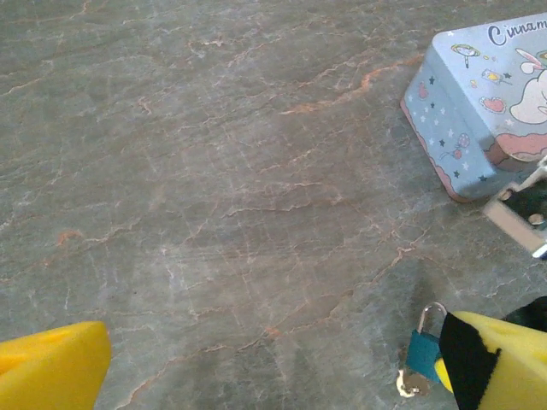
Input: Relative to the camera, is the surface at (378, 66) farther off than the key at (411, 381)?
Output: yes
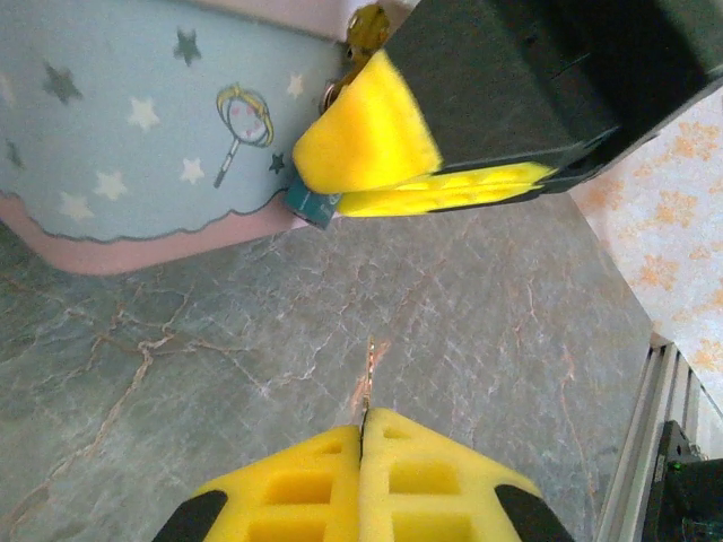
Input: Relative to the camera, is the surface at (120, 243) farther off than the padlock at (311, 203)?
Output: no
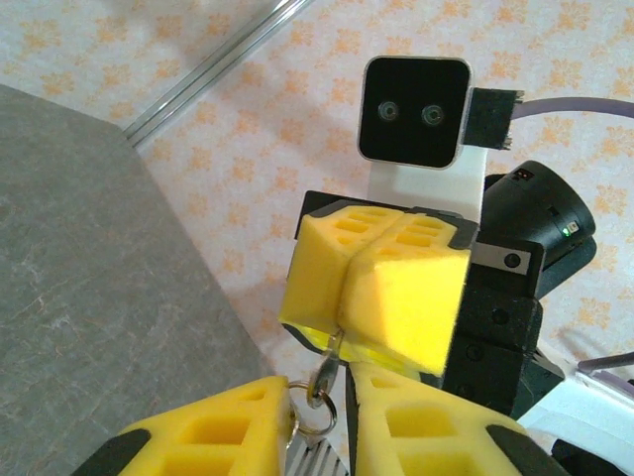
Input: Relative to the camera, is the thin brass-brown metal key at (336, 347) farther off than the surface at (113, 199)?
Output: no
